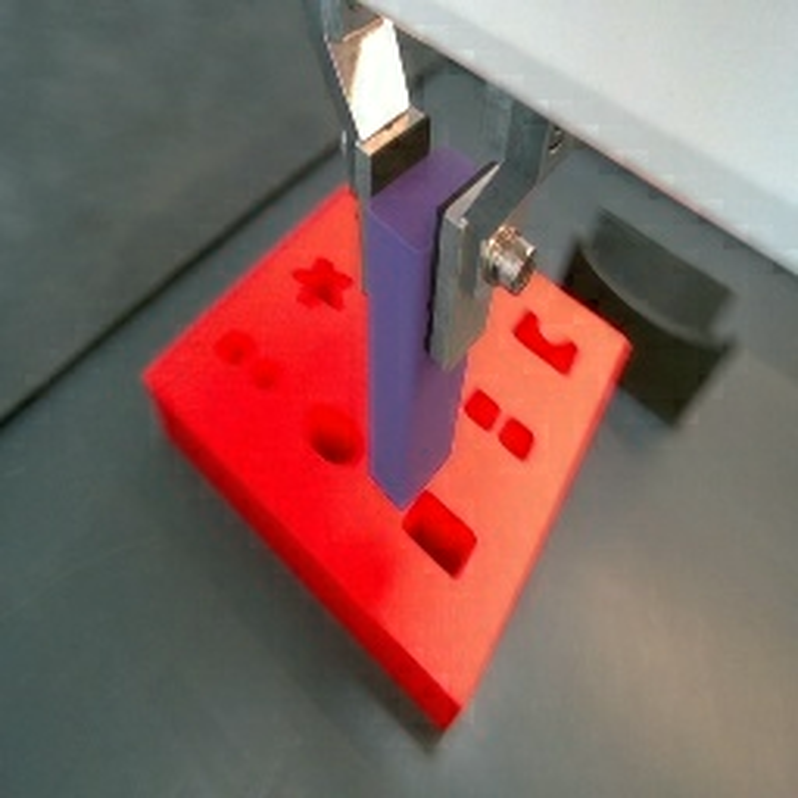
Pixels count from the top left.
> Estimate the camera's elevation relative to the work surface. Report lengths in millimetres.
289 mm
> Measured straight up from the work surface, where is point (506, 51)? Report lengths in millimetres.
256 mm
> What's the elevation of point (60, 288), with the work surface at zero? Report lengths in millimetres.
37 mm
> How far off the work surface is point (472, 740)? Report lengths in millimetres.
0 mm
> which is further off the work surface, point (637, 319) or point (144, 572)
point (637, 319)
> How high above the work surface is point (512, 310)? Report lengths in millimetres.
49 mm
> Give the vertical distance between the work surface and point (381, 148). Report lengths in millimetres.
219 mm
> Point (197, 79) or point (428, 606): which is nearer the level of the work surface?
point (428, 606)
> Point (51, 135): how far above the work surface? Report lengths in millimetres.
91 mm
